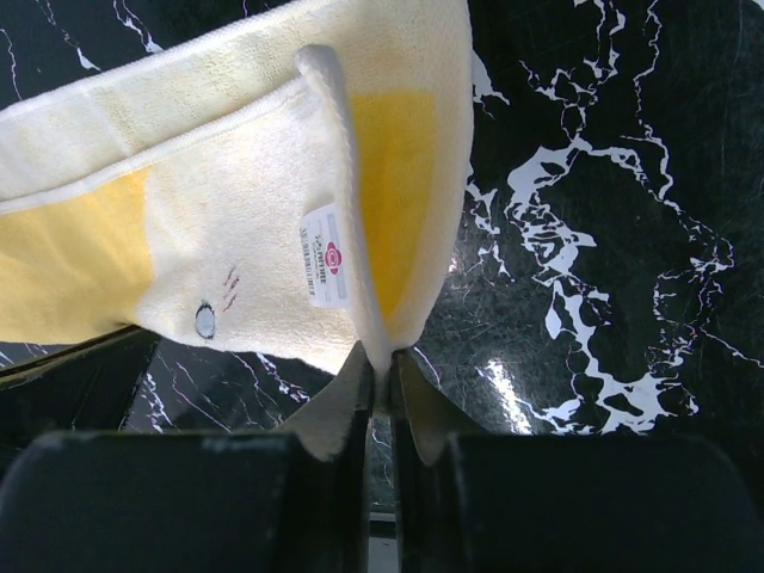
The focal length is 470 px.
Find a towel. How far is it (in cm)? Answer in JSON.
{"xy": [162, 178], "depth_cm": 21.2}
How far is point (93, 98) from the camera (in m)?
0.20
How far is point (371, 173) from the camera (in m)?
0.17
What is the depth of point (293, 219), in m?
0.19
